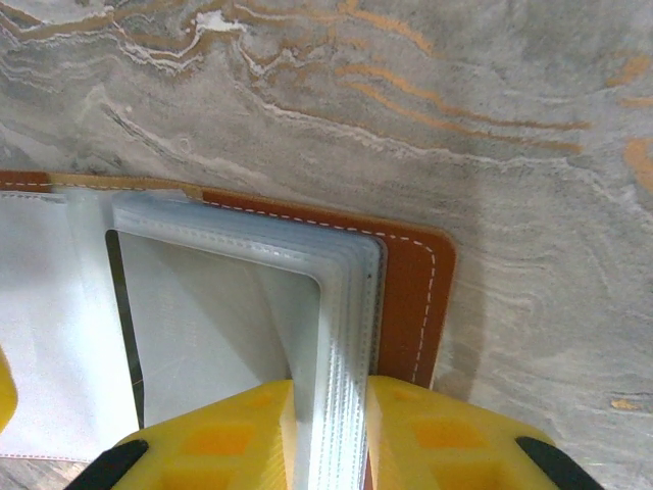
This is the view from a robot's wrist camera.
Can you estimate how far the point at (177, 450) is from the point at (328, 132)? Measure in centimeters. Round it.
It's about 6 cm.
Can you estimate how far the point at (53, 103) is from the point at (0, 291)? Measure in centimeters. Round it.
It's about 6 cm.
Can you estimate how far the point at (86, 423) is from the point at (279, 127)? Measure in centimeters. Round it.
It's about 11 cm.
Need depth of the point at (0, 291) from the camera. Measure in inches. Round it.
Depth: 5 in.
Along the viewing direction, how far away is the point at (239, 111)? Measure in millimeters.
84 mm, roughly.
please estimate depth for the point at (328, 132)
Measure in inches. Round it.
Estimated at 3 in.
